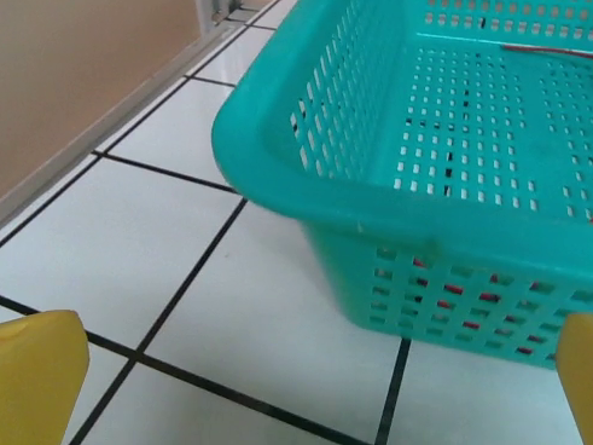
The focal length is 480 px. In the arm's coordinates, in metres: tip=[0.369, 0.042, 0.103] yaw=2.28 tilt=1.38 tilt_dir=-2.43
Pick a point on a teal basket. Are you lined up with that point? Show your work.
Teal basket: pixel (292, 129)
Spot straight below the gripper: below the image
Error right in the image ~ -0.009 m
Error up in the image ~ 0.077 m
Image right, in the arm's axes = (cos(yaw), sin(yaw)) = (cos(2.28), sin(2.28)) = (-0.651, 0.759)
Image up, in the arm's axes = (-sin(yaw), cos(yaw)) = (-0.759, -0.651)
Move = error right * image right + error up * image up = -0.009 * (-0.651, 0.759) + 0.077 * (-0.759, -0.651) = (-0.053, -0.057) m
Goal = tip + move = (0.369, 0.042) + (-0.053, -0.057) = (0.316, -0.015) m
Length of the move = sqrt((-0.053)**2 + (-0.057)**2) = 0.078 m
Lined up (within 0.02 m)? 0.078 >= 0.02, so no
